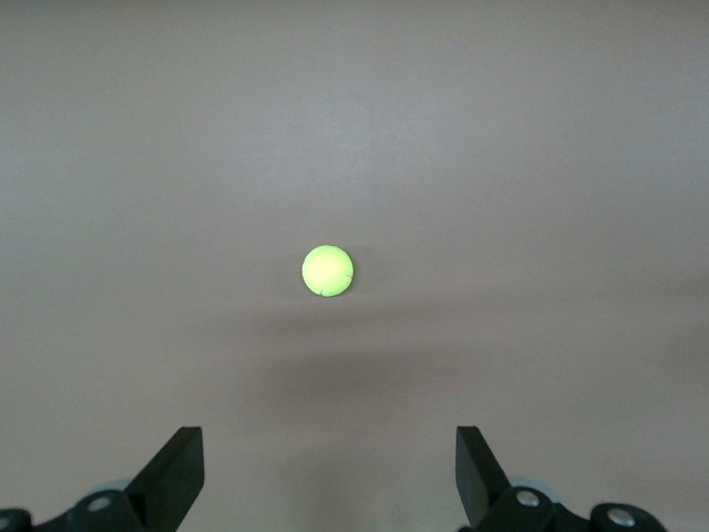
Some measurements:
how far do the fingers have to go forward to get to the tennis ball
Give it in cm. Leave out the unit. 38.5
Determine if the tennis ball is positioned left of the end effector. yes
